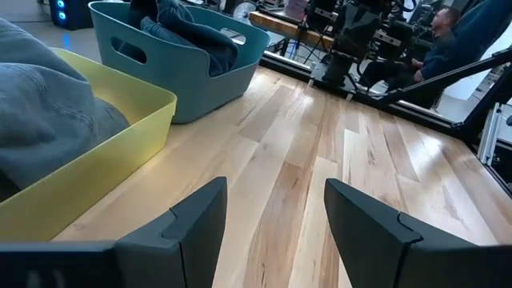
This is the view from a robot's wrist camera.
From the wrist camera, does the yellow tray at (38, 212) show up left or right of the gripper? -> Left
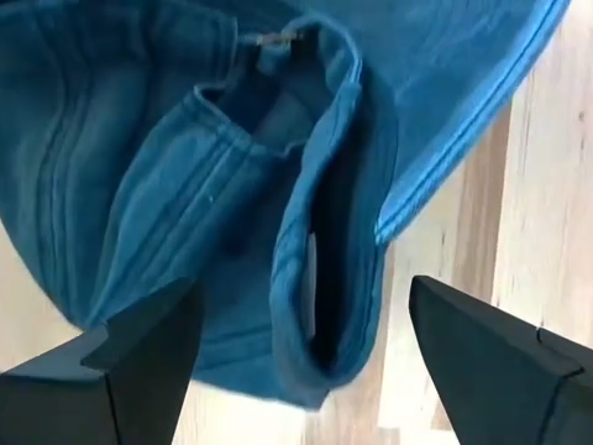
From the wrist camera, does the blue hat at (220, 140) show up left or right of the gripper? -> Left
